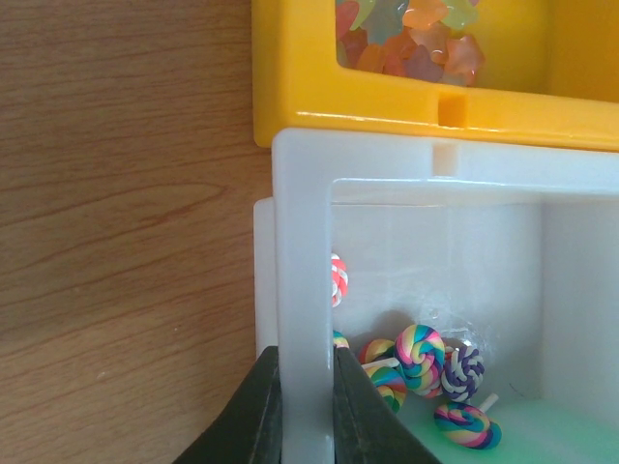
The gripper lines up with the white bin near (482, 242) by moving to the right.
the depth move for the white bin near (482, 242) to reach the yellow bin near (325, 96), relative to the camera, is closer
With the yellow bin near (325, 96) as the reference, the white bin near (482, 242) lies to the right in the picture.
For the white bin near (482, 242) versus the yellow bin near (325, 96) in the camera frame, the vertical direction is down.
